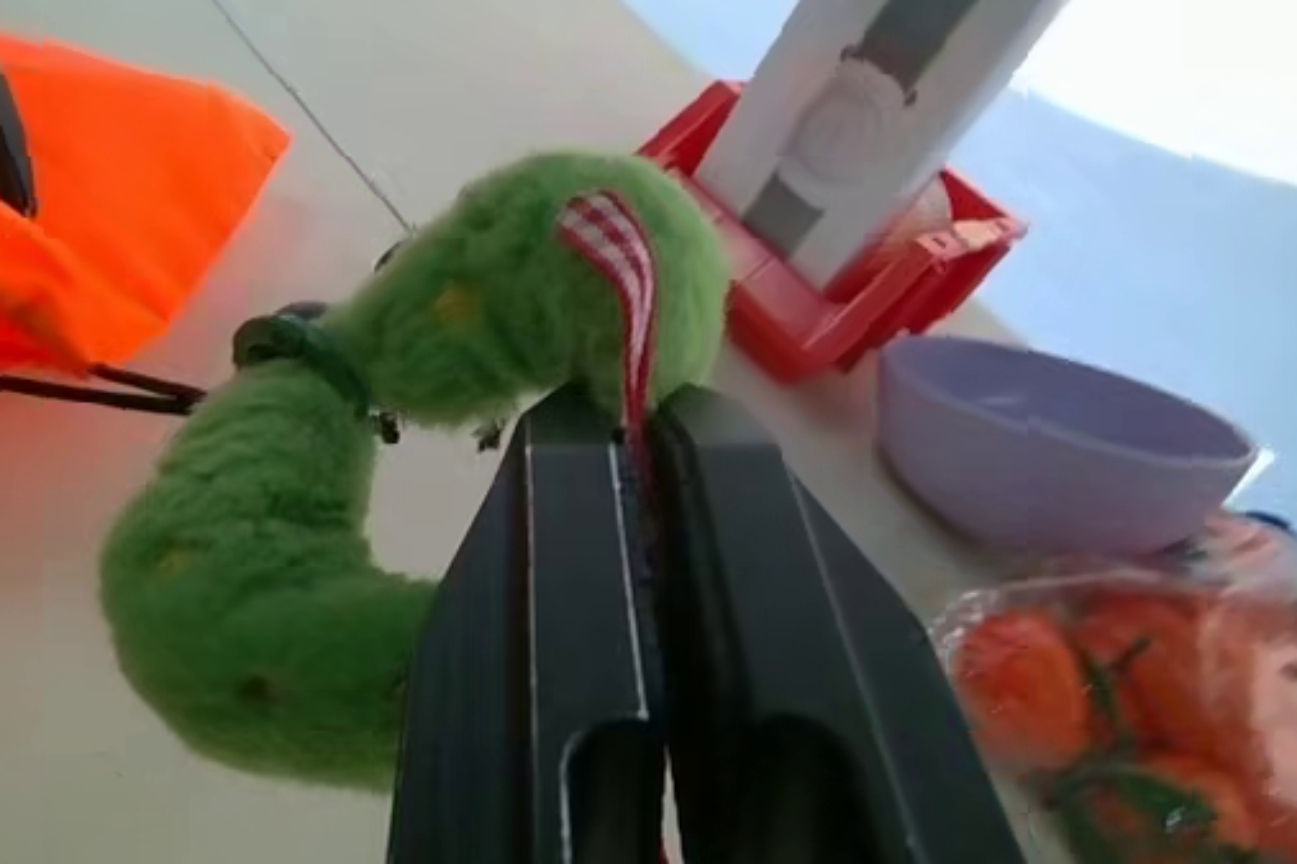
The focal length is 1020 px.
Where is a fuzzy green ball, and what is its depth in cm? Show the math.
Location: (360, 490)
Edges: (179, 735), (625, 156)
Span in the image = √((625 − 179)² + (735 − 156)²) = 731 px
Actual span ≈ 7.0 cm
Depth = focal length × actual span / span in the image = 1020 × 7.0 / 731 = 9.8 cm
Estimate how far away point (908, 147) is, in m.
0.394
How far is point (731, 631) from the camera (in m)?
0.063
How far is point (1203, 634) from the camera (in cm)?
29.1
